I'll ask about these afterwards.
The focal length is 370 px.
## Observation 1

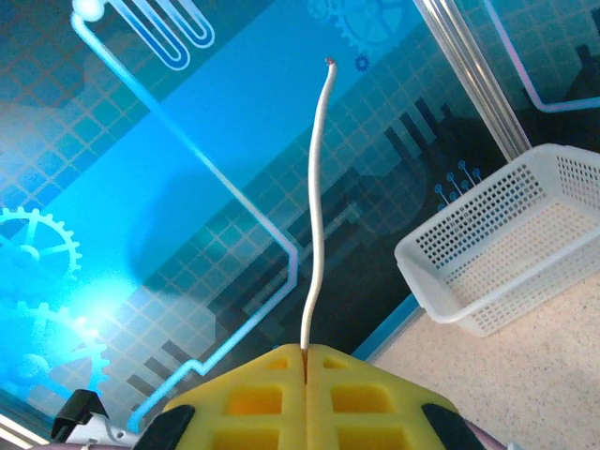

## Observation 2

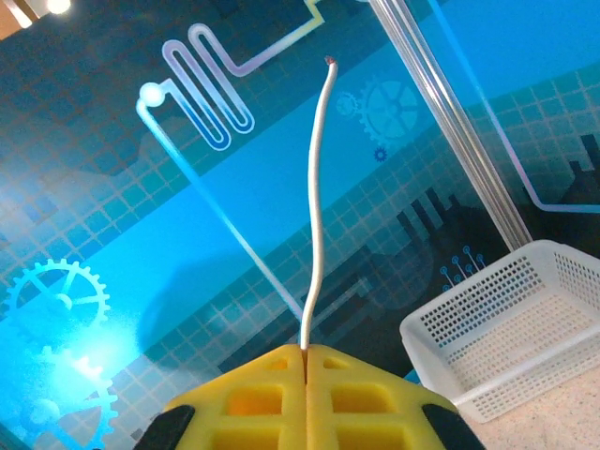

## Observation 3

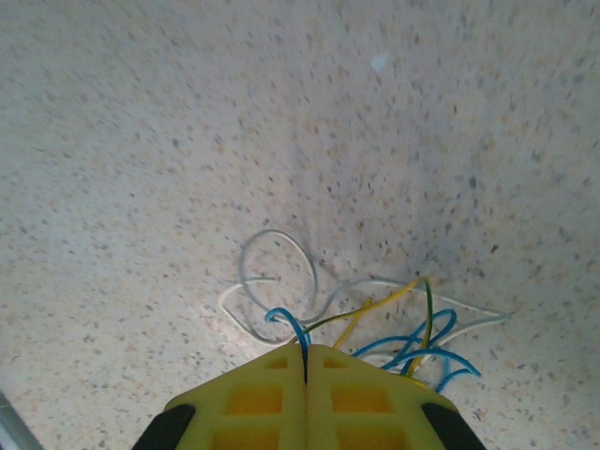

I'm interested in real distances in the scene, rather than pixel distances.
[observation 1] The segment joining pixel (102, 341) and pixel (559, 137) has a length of 91.9 cm.
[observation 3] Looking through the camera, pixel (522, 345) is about 14.6 cm away.
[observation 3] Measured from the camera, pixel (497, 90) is 15.8 cm away.
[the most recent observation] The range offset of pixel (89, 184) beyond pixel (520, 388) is 7.8 cm.
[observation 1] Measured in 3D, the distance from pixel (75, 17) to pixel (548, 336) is 82.2 cm.
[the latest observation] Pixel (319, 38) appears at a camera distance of 18.6 cm.
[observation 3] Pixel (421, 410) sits 6.2 cm from the camera.
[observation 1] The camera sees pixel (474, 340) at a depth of 59.4 cm.
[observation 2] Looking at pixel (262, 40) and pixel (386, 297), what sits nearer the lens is pixel (262, 40).
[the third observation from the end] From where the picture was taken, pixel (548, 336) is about 52.0 cm away.
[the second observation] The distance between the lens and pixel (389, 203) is 76.5 cm.
